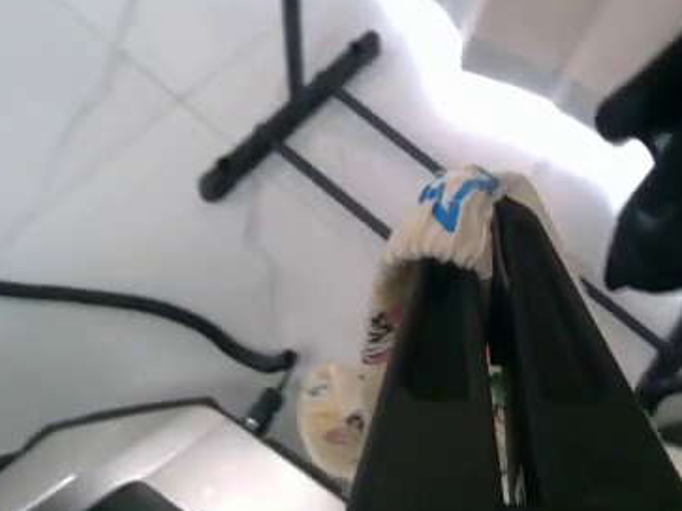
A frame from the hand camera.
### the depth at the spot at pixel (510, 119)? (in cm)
100.3

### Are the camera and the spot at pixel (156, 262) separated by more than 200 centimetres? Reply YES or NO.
NO.

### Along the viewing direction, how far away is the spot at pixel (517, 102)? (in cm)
101.2

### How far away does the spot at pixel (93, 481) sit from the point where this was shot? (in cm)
59.2

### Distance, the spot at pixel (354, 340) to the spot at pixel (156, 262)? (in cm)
30.2

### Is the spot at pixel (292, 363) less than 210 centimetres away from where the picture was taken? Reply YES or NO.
YES.

